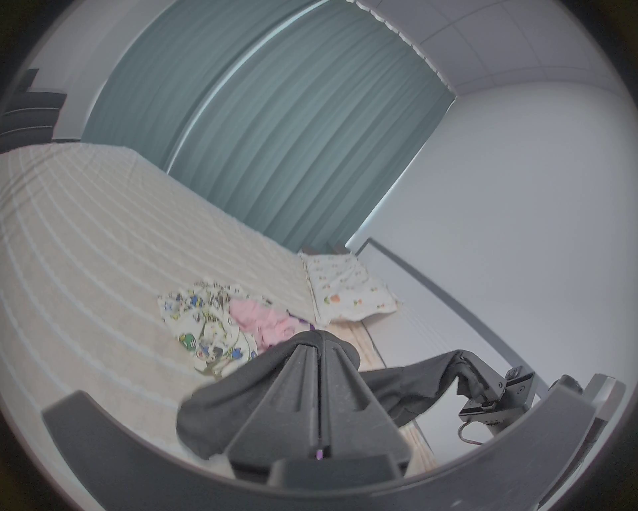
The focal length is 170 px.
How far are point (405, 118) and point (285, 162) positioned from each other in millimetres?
1249

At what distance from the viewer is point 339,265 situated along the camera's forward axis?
3.881 feet

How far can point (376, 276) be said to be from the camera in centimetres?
105.3

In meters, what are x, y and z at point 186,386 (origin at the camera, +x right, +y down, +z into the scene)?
(-0.249, 0.247, 0.224)

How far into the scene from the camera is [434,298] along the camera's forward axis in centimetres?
68.5

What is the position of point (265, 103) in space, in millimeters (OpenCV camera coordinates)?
(-434, -1237, 1086)

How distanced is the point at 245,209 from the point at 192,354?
52.69 inches

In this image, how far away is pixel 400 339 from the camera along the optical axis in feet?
2.319

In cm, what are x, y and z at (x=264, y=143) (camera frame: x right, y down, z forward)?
(-44.3, -91.8, 122.7)

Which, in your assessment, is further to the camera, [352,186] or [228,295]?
[352,186]

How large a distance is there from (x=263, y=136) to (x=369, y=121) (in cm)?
93.5

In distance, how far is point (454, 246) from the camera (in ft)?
2.417

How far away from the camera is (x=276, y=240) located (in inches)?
62.32

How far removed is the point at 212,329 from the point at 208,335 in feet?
0.077

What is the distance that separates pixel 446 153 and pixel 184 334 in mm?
1831

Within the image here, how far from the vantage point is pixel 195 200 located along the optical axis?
2.972 feet

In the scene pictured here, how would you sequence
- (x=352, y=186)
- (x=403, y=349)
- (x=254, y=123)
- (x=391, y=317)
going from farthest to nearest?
(x=352, y=186) > (x=254, y=123) > (x=391, y=317) > (x=403, y=349)

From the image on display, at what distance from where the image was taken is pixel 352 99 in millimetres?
1172

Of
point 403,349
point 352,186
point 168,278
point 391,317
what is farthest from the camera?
point 352,186

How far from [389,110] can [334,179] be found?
0.878 meters

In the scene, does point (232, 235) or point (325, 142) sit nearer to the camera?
point (232, 235)

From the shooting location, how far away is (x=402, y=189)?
1.378m

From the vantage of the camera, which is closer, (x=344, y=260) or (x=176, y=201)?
(x=176, y=201)
